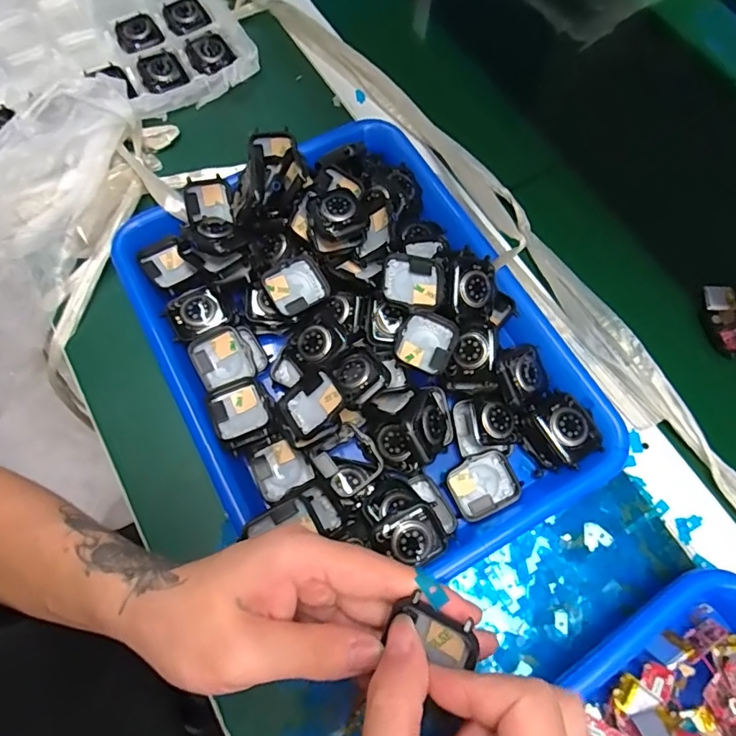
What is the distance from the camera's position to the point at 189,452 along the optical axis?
374 millimetres

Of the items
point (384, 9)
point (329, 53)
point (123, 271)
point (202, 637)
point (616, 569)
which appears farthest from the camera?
point (384, 9)

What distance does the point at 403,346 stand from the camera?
0.334 m

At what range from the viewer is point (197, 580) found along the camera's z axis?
0.211 meters

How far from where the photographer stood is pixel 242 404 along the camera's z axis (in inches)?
13.13

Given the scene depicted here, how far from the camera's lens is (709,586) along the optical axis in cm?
28.8

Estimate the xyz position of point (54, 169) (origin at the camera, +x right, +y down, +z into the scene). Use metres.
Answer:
(-0.252, -0.160, 0.395)

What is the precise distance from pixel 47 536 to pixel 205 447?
96 millimetres

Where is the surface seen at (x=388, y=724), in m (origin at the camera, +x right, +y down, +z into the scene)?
(0.007, 0.127, 0.174)

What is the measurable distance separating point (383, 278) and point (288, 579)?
20.2cm

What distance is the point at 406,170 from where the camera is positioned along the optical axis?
39.2 centimetres

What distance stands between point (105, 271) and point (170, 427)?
13.1cm

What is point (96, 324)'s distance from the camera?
0.380 m

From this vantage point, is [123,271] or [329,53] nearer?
[123,271]

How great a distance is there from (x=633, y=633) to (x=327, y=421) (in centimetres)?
21.3

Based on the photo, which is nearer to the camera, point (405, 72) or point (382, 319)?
point (382, 319)

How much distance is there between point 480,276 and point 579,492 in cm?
15.5

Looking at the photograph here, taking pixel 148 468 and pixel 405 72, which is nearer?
pixel 148 468

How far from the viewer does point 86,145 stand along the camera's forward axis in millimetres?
398

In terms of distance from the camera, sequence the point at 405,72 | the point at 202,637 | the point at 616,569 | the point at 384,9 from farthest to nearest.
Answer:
the point at 405,72, the point at 384,9, the point at 616,569, the point at 202,637

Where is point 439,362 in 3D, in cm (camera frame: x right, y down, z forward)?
(4.9, -0.3, 33.9)

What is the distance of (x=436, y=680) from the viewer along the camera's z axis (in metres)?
0.187

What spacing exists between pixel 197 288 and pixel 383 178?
0.161 m
